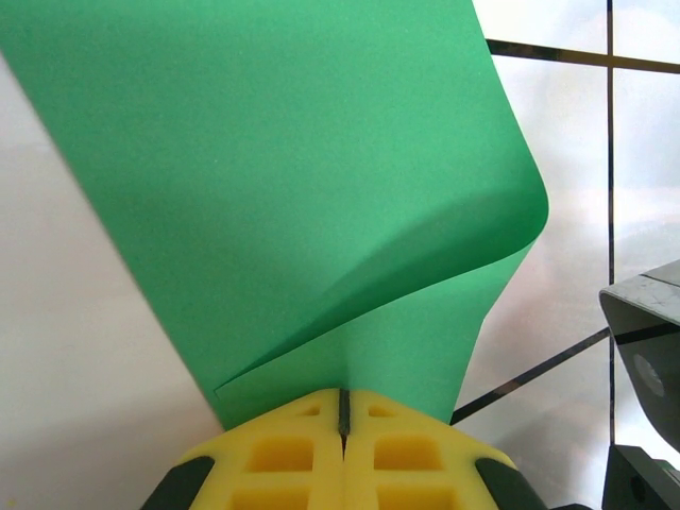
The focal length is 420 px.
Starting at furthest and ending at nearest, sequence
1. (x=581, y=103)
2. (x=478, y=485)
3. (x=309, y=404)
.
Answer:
(x=581, y=103) > (x=309, y=404) > (x=478, y=485)

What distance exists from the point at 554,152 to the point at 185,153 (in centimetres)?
11.4

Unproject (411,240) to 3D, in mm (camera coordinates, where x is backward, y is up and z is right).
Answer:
(-103, 4, 18)

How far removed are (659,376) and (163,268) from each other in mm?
107

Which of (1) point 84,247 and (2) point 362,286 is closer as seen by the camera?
(1) point 84,247

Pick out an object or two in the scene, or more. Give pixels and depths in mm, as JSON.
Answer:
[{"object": "sheet", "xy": [319, 160], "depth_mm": 88}]

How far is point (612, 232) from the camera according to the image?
6.24 inches

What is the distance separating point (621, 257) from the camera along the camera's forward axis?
16.4cm

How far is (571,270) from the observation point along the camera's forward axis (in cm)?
14.5

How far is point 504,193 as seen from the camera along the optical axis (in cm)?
12.0

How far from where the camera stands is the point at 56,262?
6.5 cm

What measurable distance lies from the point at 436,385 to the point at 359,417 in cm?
4.1

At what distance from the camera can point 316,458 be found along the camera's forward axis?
0.064 m

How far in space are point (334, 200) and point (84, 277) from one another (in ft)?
0.160

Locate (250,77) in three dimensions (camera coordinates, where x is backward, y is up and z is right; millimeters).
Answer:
(-79, 34, -17)

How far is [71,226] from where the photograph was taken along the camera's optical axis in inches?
2.58

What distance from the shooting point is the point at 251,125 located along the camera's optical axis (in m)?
0.080
